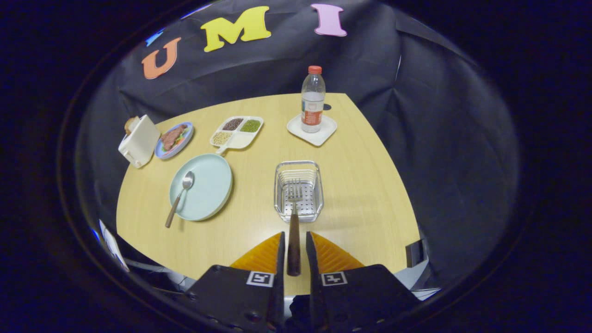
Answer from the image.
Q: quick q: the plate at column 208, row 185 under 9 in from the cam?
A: no
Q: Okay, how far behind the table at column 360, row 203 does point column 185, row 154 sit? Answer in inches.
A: 4.0
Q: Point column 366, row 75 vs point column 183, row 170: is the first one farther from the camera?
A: yes
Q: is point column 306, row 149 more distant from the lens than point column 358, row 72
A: no
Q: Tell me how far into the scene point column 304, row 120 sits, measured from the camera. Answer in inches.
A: 15.4
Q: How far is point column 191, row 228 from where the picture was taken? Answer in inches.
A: 10.3
